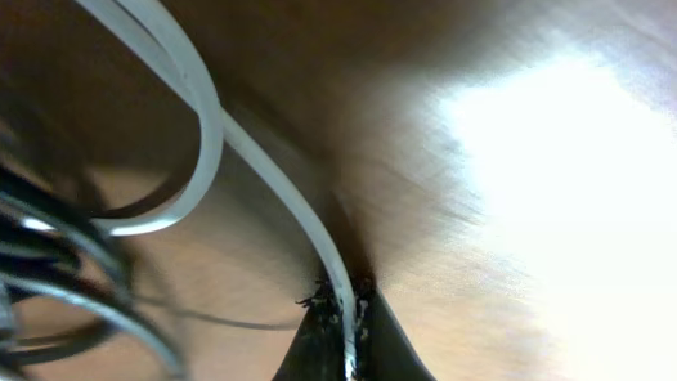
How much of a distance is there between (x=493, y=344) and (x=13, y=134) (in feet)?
0.376

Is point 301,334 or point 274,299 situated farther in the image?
point 274,299

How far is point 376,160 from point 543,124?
2.5 cm

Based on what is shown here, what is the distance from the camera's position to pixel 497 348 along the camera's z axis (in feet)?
0.363

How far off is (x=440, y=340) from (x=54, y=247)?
0.306 ft

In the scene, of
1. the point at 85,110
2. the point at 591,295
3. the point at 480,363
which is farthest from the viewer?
the point at 480,363

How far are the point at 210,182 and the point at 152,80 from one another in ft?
0.064

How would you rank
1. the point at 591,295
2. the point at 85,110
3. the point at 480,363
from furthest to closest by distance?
1. the point at 480,363
2. the point at 591,295
3. the point at 85,110

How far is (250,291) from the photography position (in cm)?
9.9

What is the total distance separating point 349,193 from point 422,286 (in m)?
0.032

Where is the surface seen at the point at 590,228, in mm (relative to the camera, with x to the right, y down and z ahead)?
(45, 7, 75)

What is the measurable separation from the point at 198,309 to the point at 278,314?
21 millimetres

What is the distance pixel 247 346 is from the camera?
120 mm

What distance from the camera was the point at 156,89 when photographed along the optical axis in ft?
0.201

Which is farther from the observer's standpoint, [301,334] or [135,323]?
[135,323]

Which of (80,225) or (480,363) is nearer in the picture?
(80,225)

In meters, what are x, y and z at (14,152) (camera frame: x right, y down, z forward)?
(-0.057, -0.007, 0.073)

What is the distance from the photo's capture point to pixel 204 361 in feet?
0.424

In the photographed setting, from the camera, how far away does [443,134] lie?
0.063m

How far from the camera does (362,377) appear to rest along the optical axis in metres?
0.065

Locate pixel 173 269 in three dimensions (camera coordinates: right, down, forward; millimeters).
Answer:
(-37, 18, 95)

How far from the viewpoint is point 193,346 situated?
0.401 ft

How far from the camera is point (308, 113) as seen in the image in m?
0.062
